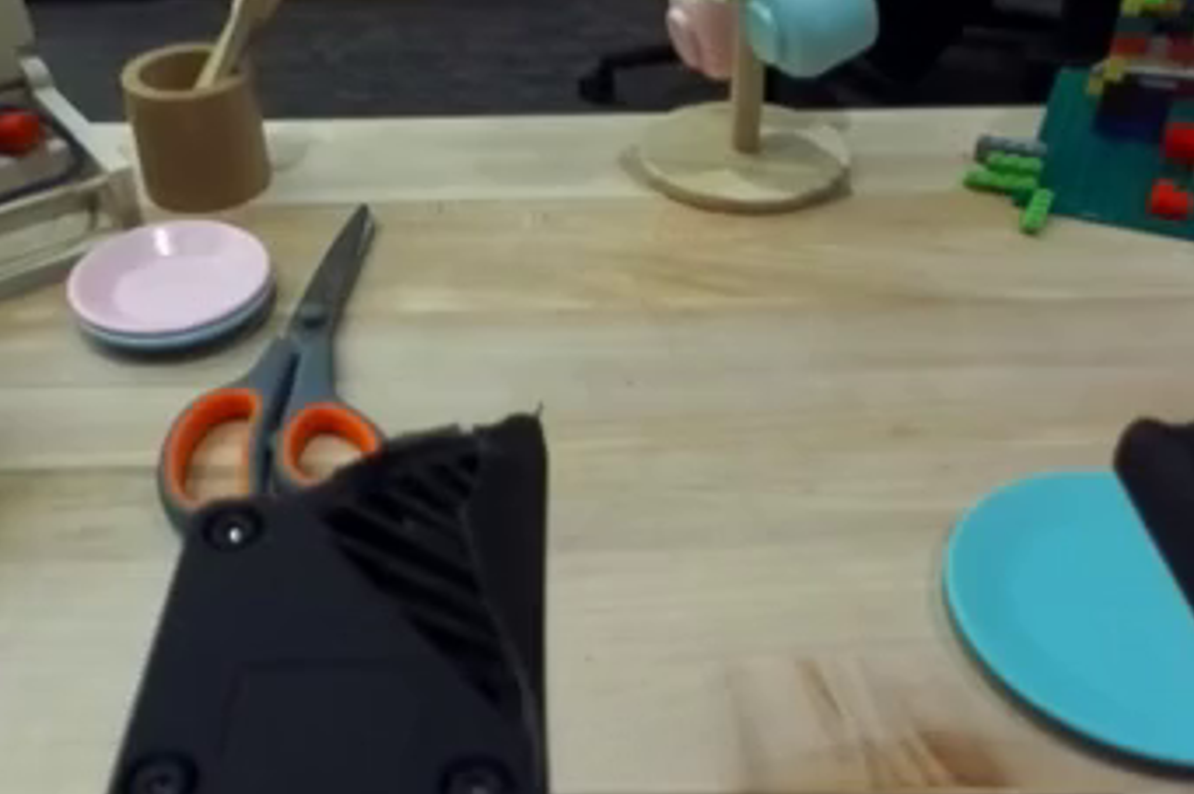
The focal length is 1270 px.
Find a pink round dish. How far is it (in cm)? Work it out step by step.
Position in the image: (173, 274)
Edges: (67, 294), (267, 261)
Span in the image = √((267 − 67)² + (294 − 261)²) = 203 px
True span ≈ 7.9 cm
Distance = focal length × true span ÷ span in the image = 1270 × 7.9 ÷ 203 = 49.4 cm
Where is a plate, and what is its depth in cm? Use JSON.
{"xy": [1073, 617], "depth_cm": 38.2}
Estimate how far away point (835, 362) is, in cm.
49.0
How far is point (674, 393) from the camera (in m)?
0.476
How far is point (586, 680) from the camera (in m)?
0.369
